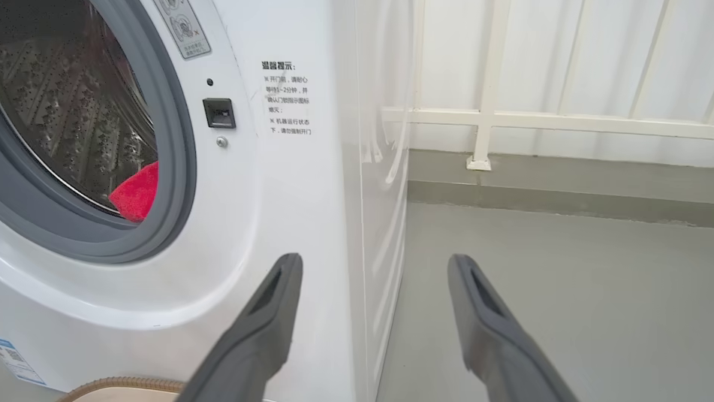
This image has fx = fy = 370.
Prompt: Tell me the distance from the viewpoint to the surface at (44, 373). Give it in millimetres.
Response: About 527 millimetres.

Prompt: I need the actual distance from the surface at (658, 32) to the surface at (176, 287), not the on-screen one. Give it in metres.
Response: Approximately 1.141 metres.

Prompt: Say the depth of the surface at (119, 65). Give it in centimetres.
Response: Roughly 63.1 centimetres from the viewpoint.

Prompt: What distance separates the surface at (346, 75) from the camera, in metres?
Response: Roughly 0.233 metres from the viewpoint.

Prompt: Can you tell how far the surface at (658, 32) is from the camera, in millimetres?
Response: 854 millimetres or so.

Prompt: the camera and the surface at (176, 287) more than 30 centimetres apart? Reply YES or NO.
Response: YES

